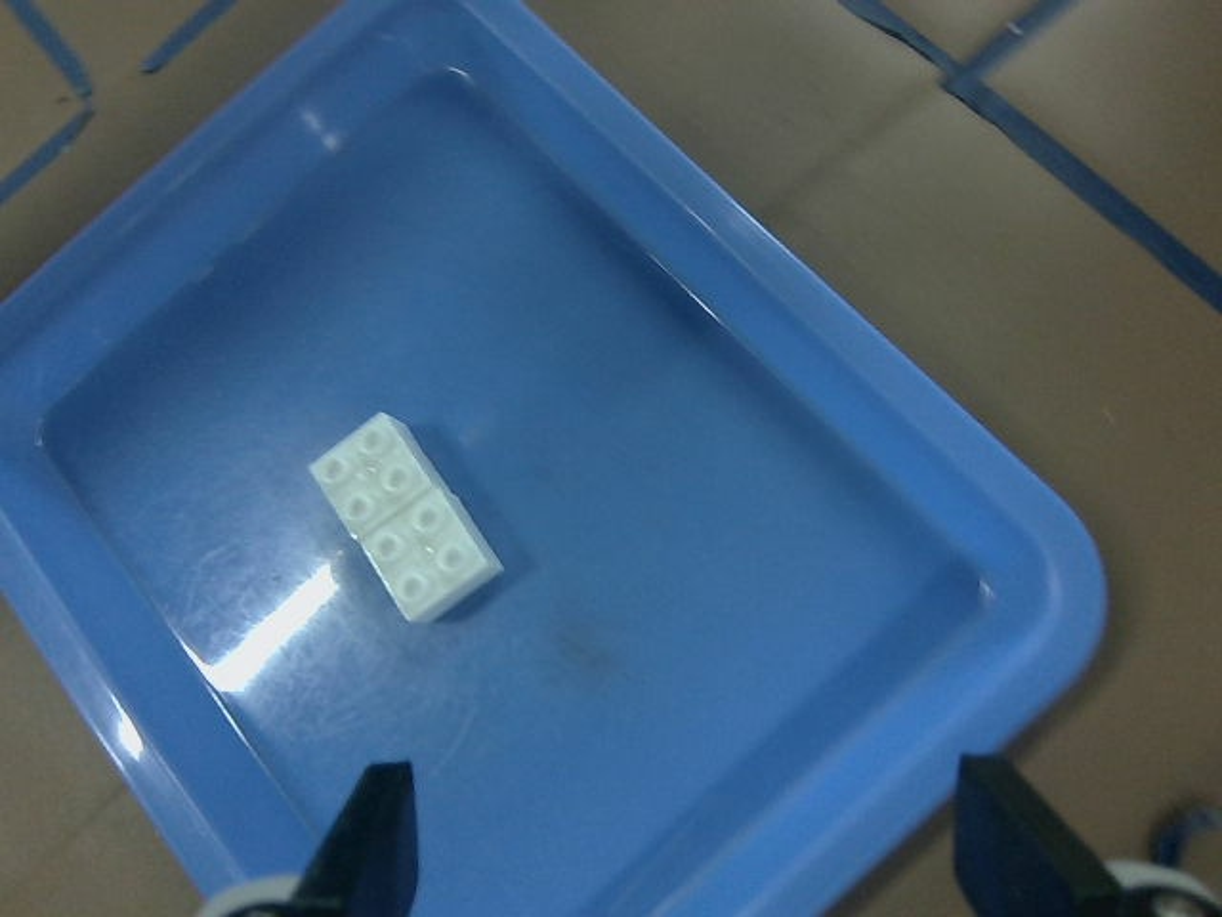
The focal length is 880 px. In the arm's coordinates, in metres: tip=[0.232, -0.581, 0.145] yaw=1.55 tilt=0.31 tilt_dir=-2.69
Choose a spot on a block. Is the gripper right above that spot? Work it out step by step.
Block: at (413, 530)
Going straight down, the gripper lands at: (715, 707)
Error right in the image ≈ -0.101 m
Error up in the image ≈ 0.061 m
Image right, in the arm's axes = (cos(yaw), sin(yaw)) = (cos(1.55), sin(1.55)) = (0.021, 1.000)
Image up, in the arm's axes = (-sin(yaw), cos(yaw)) = (-1.000, 0.021)
Move = error right × image right + error up × image up = -0.101 × (0.021, 1.000) + 0.061 × (-1.000, 0.021) = (-0.063, -0.100) m
Goal = tip + move = (0.232, -0.581) + (-0.063, -0.100) = (0.169, -0.681) m
Distance to move = √((-0.063)² + (-0.100)²) = 0.118 m
Lined up (within 0.02 m)? 0.118 ≥ 0.02, so no
